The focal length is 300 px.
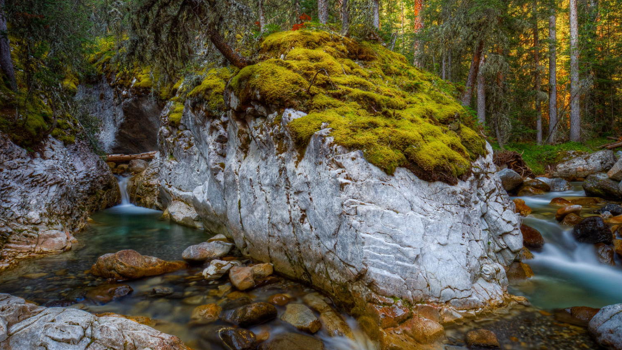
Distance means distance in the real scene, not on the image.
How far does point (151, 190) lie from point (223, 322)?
10035 millimetres

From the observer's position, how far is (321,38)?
7.66 metres

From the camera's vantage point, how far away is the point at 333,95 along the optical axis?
247 inches

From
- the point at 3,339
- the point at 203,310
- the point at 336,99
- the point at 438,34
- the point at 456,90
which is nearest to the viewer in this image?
the point at 3,339

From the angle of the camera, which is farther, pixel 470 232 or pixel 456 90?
pixel 456 90

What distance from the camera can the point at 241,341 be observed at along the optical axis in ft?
14.2

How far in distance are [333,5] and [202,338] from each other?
33.3ft

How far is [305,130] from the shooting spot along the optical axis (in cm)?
556

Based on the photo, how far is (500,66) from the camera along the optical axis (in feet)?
47.6

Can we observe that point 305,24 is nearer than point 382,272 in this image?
No

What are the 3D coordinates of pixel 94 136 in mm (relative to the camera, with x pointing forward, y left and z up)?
(13162, 9128, 1639)

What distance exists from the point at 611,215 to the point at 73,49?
18.1m

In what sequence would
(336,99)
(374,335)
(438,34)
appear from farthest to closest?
1. (438,34)
2. (336,99)
3. (374,335)

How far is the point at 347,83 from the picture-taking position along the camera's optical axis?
6569mm

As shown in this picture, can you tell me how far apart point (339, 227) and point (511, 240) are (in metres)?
3.64

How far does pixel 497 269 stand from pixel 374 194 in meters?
2.68

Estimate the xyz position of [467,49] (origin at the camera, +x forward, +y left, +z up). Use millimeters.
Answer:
(15319, -8116, 6482)

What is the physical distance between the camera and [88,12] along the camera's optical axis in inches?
508

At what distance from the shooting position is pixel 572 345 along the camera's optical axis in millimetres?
4205

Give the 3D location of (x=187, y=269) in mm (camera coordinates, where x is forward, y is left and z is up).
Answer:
(6871, 2706, -2072)

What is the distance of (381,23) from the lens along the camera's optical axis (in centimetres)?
2171

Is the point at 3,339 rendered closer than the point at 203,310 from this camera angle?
Yes

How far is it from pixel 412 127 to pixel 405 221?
6.51 feet
